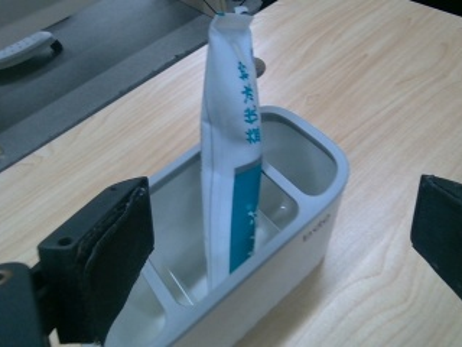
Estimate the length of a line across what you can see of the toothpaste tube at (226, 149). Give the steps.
Physical size ~ 3.2 cm
Endpoints: (201, 149), (262, 149)
Size in pixels = 262 - 201 = 61 px
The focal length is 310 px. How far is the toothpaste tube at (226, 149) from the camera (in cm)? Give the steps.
Depth = focal length * physical size / size in pixels = 310 * 3.2 / 61 = 16.3 cm
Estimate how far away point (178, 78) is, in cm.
40.0
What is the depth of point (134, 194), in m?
0.085
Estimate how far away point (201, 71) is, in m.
0.401
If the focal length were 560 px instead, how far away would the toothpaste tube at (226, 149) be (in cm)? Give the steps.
Depth = focal length * physical size / size in pixels = 560 * 3.2 / 61 = 29.4 cm
